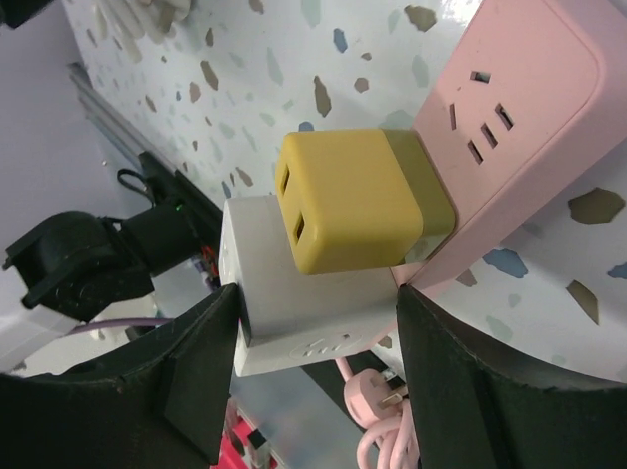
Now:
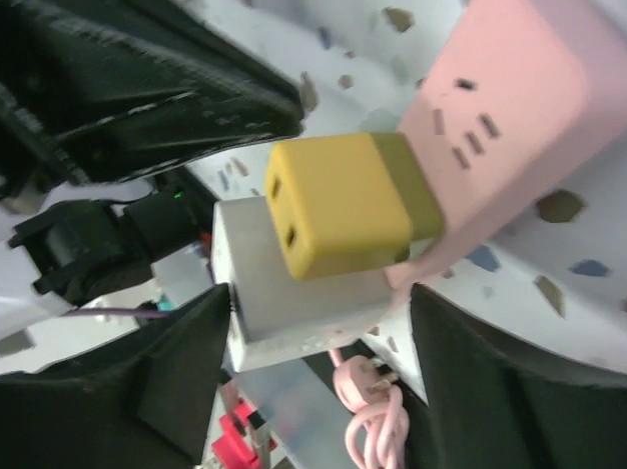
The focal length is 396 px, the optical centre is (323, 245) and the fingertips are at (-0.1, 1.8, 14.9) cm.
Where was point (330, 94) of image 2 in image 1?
[343, 98]
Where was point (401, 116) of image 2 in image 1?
[415, 115]
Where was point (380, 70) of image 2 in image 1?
[399, 71]
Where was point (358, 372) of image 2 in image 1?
[368, 386]
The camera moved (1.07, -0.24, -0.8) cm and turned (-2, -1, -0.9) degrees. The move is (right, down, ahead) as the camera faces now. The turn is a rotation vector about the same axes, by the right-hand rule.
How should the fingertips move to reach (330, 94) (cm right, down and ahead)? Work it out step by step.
Same point in image 1: (343, 98)
Lens distortion: small
With the camera's turn undone = (343, 98) rotated by (2, 1, 0.9) degrees = (353, 82)
Disparity in x = 353 − 330 = 23 px
Pixels from centre = 353 − 323 = 30 px
Depth = (focal length × move right − pixels from centre × move ahead) ÷ disparity = (396 × 1.07 − 30 × (-0.8)) ÷ 23 = (423.72 − (-24)) ÷ 23 = 447.72 ÷ 23 = 19.5 cm
Right of the camera = (x − centre x) × depth ÷ focal length = (330 − 323) × 19.5 ÷ 396 = 0.3 cm
Down from the camera = (y − centre y) × depth ÷ focal length = (94 − 245) × 19.5 ÷ 396 = -7.4 cm
Offset = (right, down, depth) − fingertips = (0.3, -7.4, 19.5) − (-0.1, 1.8, 14.9) = (0.4, -9.2, 4.6) cm
Is that point where the fingertips would close? no
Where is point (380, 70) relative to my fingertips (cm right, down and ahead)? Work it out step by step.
Same point in image 1: (399, 71)
Lens distortion: small
With the camera's turn undone = (399, 71) rotated by (2, 1, 0.9) degrees = (410, 55)
Disparity in x = 410 − 380 = 30 px
Pixels from centre = 410 − 323 = 87 px
Depth = (focal length × move right − pixels from centre × move ahead) ÷ disparity = (396 × 1.07 − 87 × (-0.8)) ÷ 30 = (423.72 − (-69.6)) ÷ 30 = 493.32 ÷ 30 = 16.4 cm
Right of the camera = (x − centre x) × depth ÷ focal length = (380 − 323) × 16.4 ÷ 396 = 2.4 cm
Down from the camera = (y − centre y) × depth ÷ focal length = (70 − 245) × 16.4 ÷ 396 = -7.2 cm
Offset = (right, down, depth) − fingertips = (2.4, -7.2, 16.4) − (-0.1, 1.8, 14.9) = (2.5, -9.0, 1.5) cm
Is that point where the fingertips would close? no
